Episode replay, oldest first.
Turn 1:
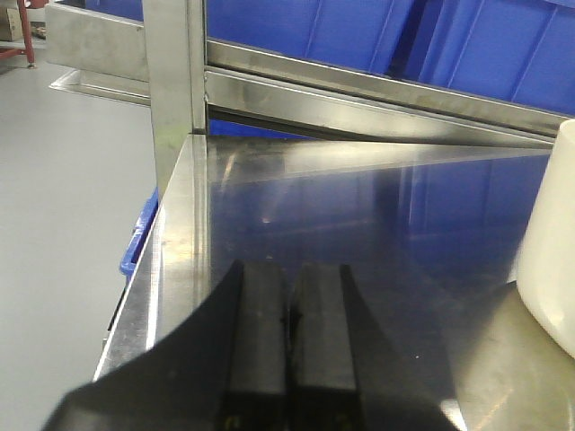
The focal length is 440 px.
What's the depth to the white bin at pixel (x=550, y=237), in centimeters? 24.6 centimeters.
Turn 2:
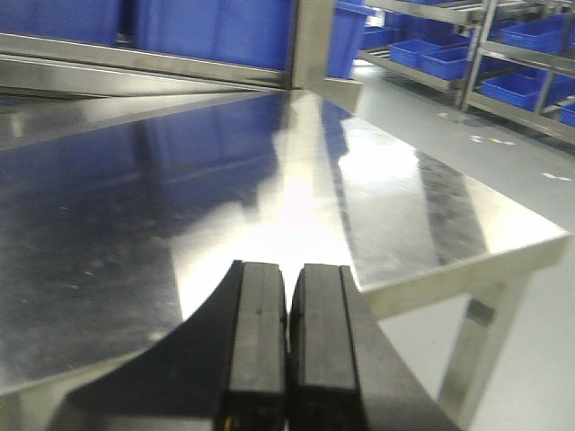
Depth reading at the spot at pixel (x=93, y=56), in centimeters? 68.1 centimeters.
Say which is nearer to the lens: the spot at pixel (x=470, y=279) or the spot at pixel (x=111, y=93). The spot at pixel (x=470, y=279).
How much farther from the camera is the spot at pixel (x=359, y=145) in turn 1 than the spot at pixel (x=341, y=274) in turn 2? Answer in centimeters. 44.2 centimeters.
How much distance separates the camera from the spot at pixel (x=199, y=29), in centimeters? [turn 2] 76.4 centimeters.
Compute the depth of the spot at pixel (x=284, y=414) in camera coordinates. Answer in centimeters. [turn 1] 6.9 centimeters.
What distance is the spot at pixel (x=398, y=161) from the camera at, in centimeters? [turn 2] 53.4 centimeters.
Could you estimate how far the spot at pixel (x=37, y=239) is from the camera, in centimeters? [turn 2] 31.5 centimeters.
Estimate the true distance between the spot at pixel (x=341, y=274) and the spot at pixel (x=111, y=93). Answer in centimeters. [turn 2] 66.1 centimeters.
